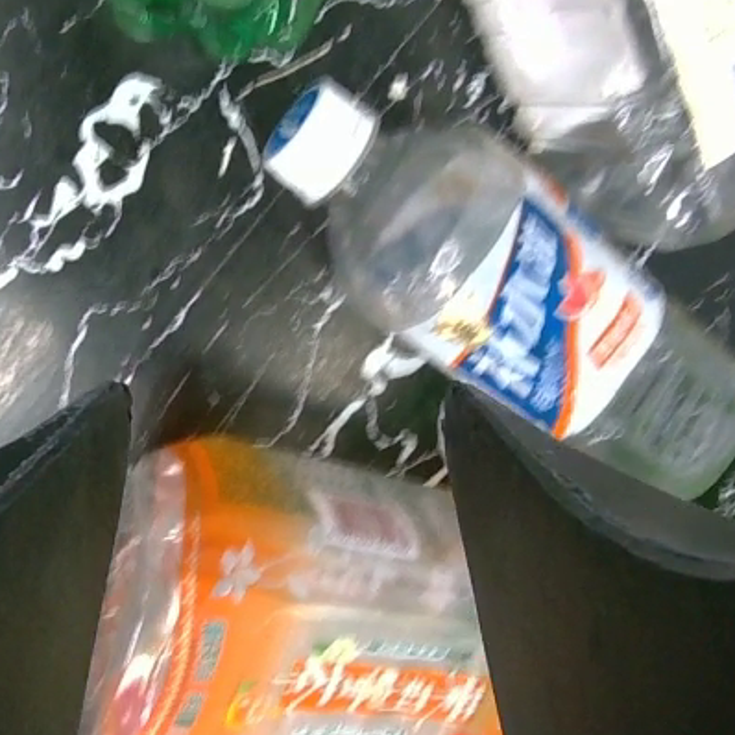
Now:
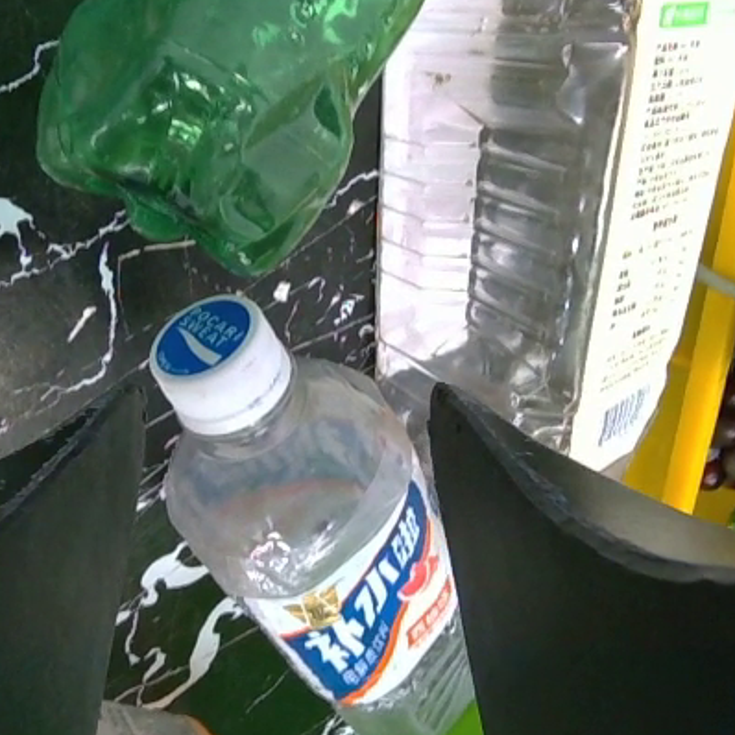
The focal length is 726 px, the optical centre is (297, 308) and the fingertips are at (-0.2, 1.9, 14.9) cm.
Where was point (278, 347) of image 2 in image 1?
[349, 110]
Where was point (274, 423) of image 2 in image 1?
[369, 173]
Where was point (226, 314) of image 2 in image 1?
[305, 101]
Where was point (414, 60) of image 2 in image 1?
out of view
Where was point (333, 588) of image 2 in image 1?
[466, 304]
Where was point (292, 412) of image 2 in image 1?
[385, 162]
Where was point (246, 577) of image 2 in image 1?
[386, 309]
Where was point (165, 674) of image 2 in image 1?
[420, 459]
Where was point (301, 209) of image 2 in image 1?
out of view
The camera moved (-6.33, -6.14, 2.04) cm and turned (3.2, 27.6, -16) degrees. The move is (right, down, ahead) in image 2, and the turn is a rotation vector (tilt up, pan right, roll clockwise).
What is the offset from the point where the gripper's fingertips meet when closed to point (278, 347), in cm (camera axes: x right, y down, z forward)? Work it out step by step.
In image 1: (349, 110)
Lens distortion: small
Without the rotation = (349, 110) rotated by (-3.2, -27.6, 16) degrees = (41, 113)
Shift in x = 41 - 278 = -237 px
Pixels from centre = 41 - 297 = -256 px
Depth = (focal length × move right - pixels from centre × move ahead) / shift = (726 × (-6.33) - (-256) × 2.04) / (-237) = (-4595.58 - (-522.24)) / (-237) = -4073.34 / (-237) = 17.2 cm
Right of the camera = (x - centre x) × depth / focal length = (278 - 297) × 17.2 / 726 = -0.5 cm
Down from the camera = (y - centre y) × depth / focal length = (347 - 308) × 17.2 / 726 = 0.9 cm
From the fingertips = (right, down, depth) - fingertips = (-0.5, 0.9, 17.2) - (-0.2, 1.9, 14.9) = (-0.3, -1.0, 2.3) cm
Between the fingers? no
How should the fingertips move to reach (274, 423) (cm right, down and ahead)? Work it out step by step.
In image 1: (369, 173)
Lens distortion: small
Without the rotation = (369, 173) rotated by (-3.2, -27.6, 16) degrees = (43, 183)
Shift in y = 183 - 423 = -240 px
Pixels from centre = 183 - 308 = -125 px
Depth = (focal length × move down - pixels from centre × move ahead) / shift = (726 × (-6.14) - (-125) × 2.04) / (-240) = (-4457.64 - (-255)) / (-240) = -4202.64 / (-240) = 17.5 cm
Right of the camera = (x - centre x) × depth / focal length = (274 - 297) × 17.5 / 726 = -0.6 cm
Down from the camera = (y - centre y) × depth / focal length = (423 - 308) × 17.5 / 726 = 2.8 cm
From the fingertips = (right, down, depth) - fingertips = (-0.6, 2.8, 17.5) - (-0.2, 1.9, 14.9) = (-0.4, 0.9, 2.6) cm
Between the fingers? no
